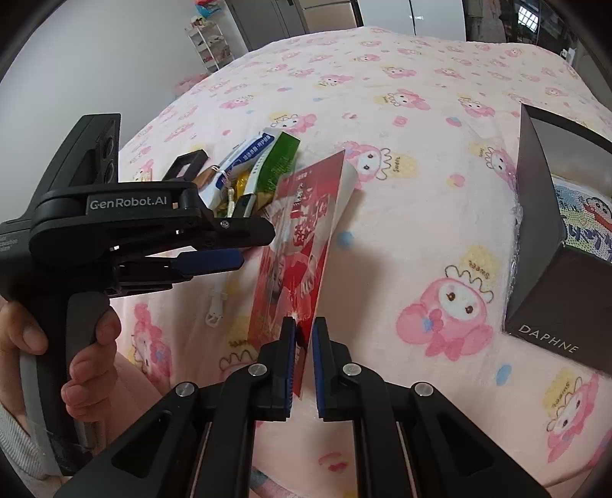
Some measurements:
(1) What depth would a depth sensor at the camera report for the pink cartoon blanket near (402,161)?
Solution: Roughly 22.9 cm.
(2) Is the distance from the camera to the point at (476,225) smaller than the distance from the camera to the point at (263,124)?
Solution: Yes.
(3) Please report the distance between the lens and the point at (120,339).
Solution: I'd say 20.6 cm.
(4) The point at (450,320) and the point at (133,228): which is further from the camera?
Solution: the point at (450,320)
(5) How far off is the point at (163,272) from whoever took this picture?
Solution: 15.4 cm from the camera.
